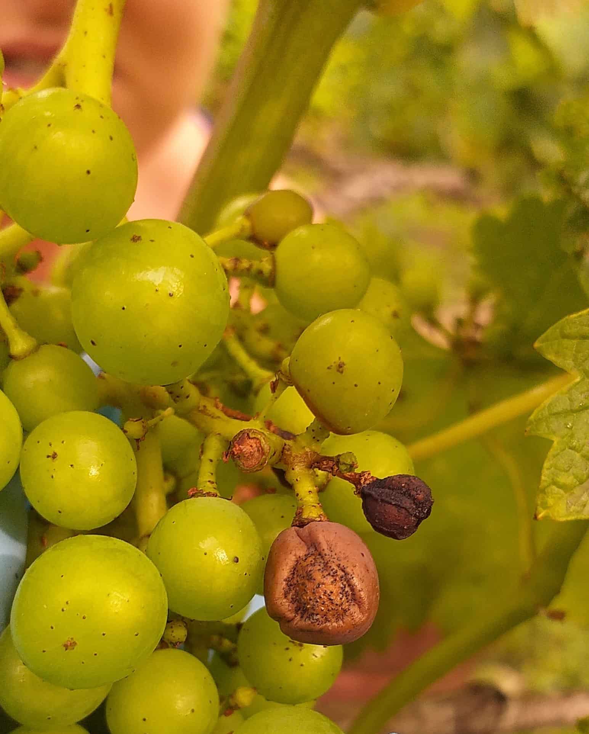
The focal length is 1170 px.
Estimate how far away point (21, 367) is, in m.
0.125
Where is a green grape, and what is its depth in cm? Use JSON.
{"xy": [150, 302], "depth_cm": 11.3}
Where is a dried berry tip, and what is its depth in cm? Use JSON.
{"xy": [396, 505], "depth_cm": 11.2}
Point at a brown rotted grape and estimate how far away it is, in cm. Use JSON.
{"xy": [321, 583], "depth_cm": 11.0}
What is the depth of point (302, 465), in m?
0.119
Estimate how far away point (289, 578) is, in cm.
11.2
